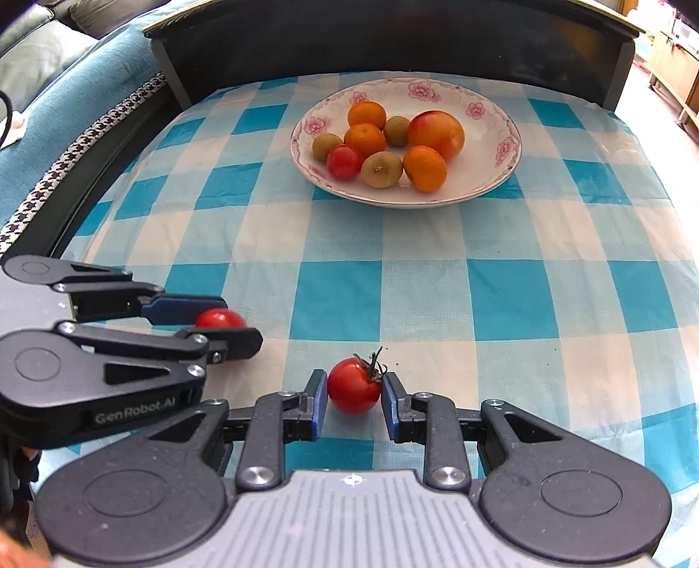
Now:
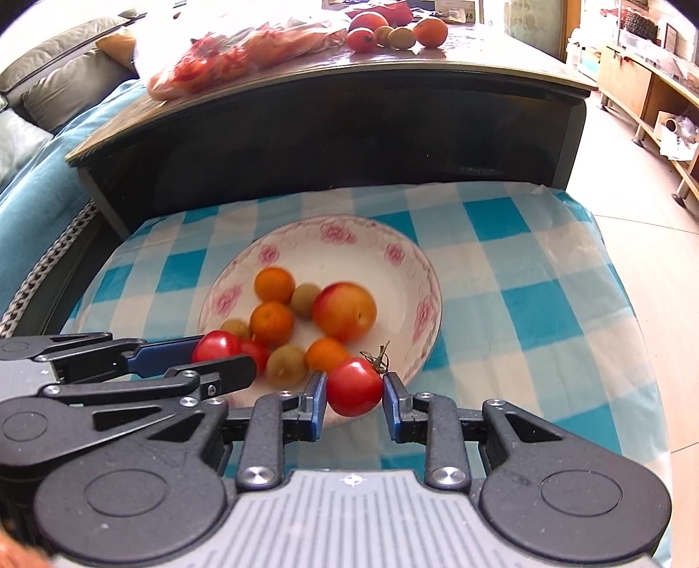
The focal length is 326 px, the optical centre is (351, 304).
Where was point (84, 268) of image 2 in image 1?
[141, 136]
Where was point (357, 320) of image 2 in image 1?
[450, 139]
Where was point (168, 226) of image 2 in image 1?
[243, 92]
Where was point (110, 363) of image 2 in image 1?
moved
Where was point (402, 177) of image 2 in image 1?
[475, 71]
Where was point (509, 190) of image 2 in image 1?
[567, 99]
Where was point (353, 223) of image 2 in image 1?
[439, 85]
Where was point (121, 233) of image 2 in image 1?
[183, 105]
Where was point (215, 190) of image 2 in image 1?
[296, 62]
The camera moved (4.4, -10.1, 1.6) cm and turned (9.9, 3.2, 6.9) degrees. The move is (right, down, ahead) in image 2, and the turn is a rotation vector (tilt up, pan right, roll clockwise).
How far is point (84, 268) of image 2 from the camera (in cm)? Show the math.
Match in image 1: (141, 136)
Lens distortion: too large to triangulate
Depth: about 40.0 cm
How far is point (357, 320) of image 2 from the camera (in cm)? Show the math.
Match in image 1: (450, 139)
Lens distortion: too large to triangulate
Depth: about 21.2 cm
